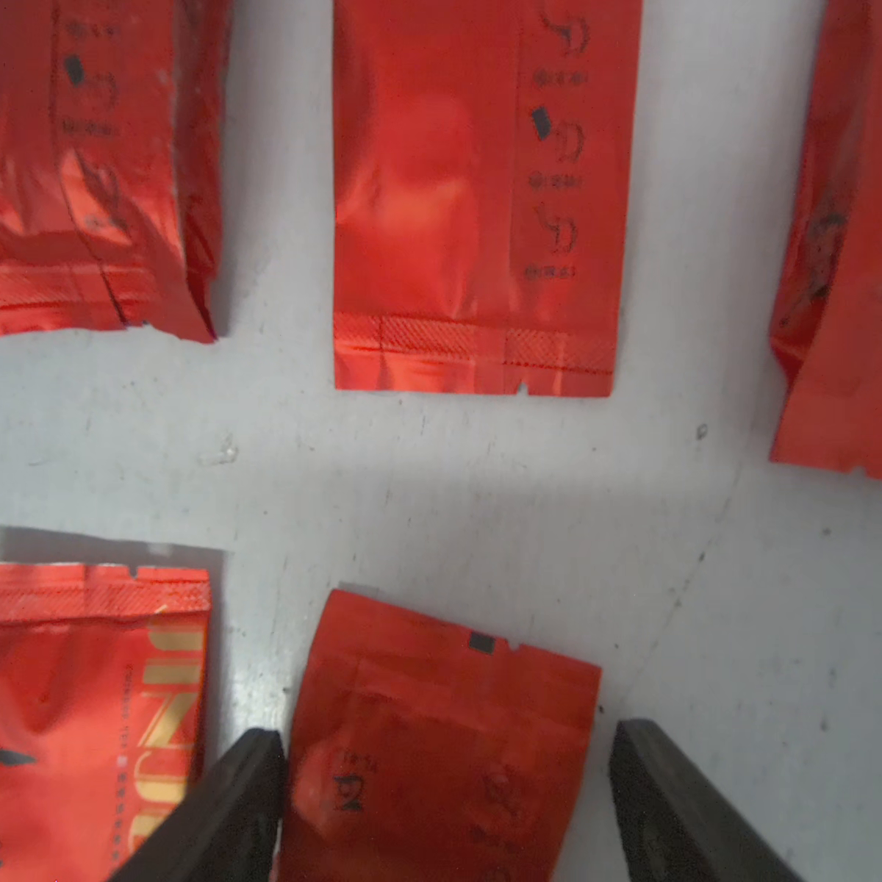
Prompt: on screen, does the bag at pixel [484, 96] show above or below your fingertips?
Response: above

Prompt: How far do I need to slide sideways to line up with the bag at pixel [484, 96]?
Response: right 0.9 cm

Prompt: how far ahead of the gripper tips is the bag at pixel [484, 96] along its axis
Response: 4.3 cm

